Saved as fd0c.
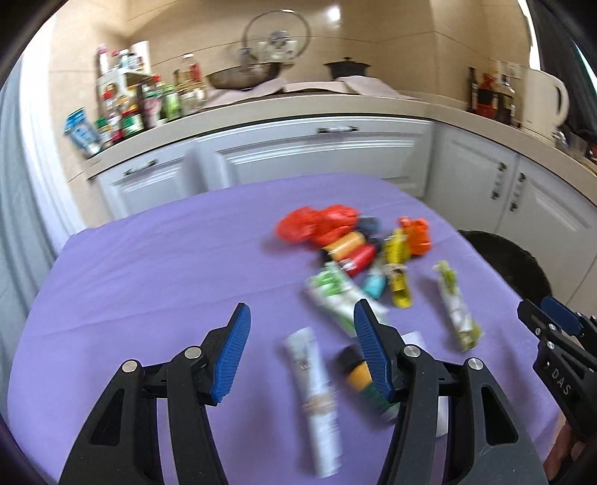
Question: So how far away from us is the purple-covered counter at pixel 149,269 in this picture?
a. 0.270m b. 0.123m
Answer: a

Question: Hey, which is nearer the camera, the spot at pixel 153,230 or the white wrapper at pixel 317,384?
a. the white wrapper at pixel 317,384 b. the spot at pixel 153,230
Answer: a

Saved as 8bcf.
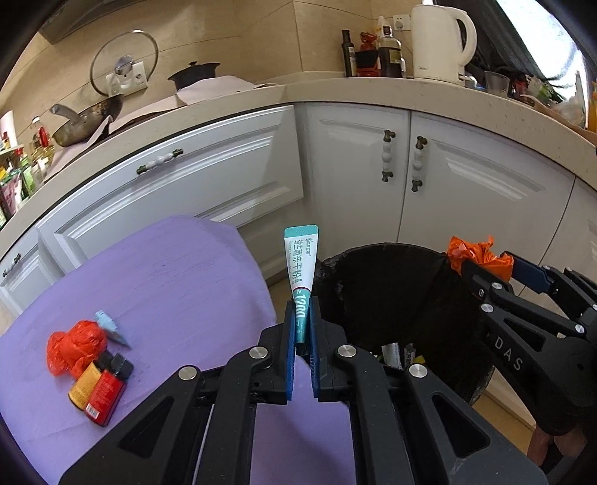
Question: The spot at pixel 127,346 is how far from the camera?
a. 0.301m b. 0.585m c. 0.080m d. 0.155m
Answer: d

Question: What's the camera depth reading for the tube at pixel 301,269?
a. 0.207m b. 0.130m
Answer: b

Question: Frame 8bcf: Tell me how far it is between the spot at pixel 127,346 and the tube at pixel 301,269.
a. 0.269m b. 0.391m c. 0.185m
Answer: c

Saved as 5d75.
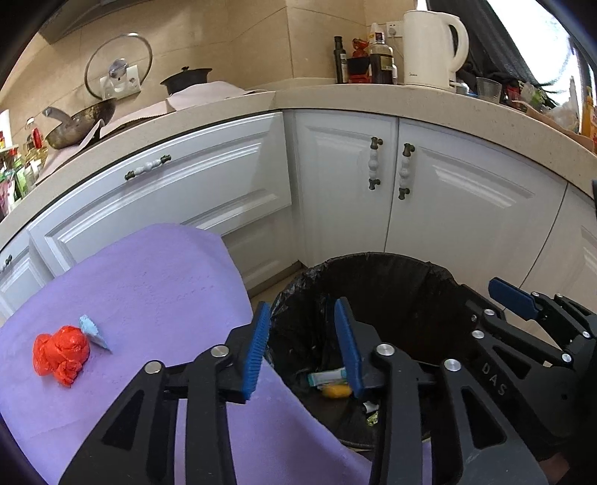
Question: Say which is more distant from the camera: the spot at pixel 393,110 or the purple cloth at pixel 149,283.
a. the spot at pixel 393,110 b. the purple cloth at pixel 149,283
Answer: a

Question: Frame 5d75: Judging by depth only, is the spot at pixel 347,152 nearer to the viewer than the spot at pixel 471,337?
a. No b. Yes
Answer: a

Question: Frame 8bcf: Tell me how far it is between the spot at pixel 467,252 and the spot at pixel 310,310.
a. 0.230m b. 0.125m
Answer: b

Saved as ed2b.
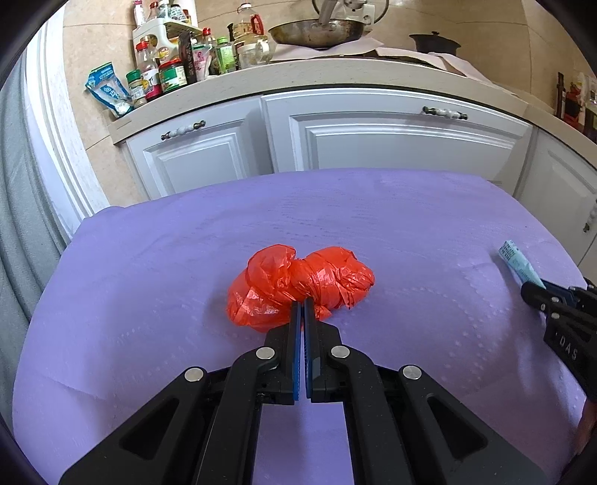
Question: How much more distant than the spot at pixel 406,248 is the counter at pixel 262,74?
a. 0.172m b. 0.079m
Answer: a

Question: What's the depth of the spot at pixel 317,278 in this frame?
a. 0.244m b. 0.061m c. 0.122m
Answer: c

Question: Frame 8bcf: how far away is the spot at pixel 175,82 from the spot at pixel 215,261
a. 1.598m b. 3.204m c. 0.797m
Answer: c

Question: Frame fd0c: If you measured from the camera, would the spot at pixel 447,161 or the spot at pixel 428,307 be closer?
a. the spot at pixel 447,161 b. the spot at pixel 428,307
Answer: b

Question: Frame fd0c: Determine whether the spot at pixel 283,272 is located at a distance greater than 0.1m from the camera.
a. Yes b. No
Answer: a

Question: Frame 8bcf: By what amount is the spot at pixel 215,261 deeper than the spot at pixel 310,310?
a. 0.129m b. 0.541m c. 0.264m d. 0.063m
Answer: a

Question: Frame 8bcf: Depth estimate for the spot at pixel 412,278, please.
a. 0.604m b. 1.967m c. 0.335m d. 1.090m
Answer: c

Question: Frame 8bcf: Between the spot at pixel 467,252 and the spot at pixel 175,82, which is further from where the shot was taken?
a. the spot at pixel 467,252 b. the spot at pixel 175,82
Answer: b

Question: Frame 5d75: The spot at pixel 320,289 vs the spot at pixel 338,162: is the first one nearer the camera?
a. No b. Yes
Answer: b

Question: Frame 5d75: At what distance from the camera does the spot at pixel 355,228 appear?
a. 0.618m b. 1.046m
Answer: a

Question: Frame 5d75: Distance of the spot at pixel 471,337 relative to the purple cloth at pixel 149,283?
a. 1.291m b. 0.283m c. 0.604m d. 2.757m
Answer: b

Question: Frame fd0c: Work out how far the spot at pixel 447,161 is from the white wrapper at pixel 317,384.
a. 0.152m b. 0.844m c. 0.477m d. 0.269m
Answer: b

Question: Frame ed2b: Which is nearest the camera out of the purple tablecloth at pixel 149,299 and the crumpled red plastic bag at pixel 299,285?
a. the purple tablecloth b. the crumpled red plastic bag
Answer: b

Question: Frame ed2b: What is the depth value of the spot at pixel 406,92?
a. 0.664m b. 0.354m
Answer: b

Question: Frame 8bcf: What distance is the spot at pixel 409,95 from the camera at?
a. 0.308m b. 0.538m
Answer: a

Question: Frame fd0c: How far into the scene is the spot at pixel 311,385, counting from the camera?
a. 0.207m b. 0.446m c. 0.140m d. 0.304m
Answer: c

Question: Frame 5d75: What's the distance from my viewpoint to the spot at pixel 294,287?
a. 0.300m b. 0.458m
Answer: a

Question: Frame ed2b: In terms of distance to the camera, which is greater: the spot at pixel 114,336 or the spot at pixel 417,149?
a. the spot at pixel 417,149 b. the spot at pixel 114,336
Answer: a

